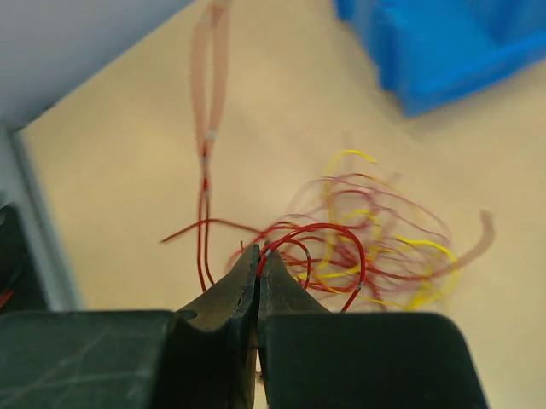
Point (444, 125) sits 36 centimetres from the camera.
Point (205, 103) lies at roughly 45 centimetres from the camera.
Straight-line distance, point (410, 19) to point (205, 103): 28 centimetres.
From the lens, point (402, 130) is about 37 centimetres away.
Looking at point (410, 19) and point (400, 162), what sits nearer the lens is point (400, 162).
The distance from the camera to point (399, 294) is 31 centimetres.
